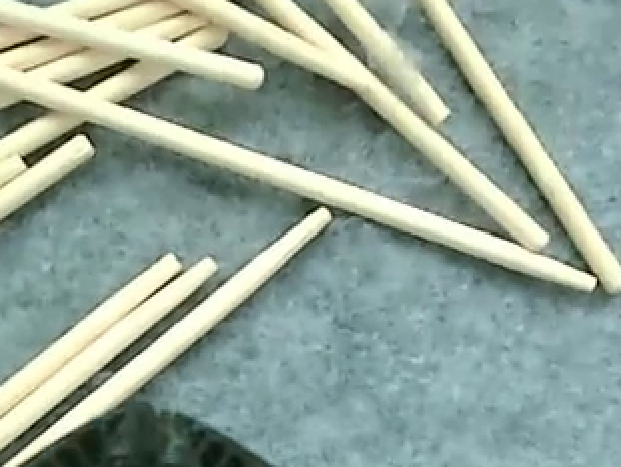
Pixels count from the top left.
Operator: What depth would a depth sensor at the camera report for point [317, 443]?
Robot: Estimated at 204 mm.
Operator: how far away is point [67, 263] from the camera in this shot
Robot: Around 201 mm.
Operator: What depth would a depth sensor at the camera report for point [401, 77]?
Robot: About 215 mm.
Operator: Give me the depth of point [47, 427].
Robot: The camera is 193 mm from point [47, 427].
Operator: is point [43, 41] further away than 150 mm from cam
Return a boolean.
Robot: true
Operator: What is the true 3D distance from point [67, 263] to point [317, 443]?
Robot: Somewhere around 70 mm.
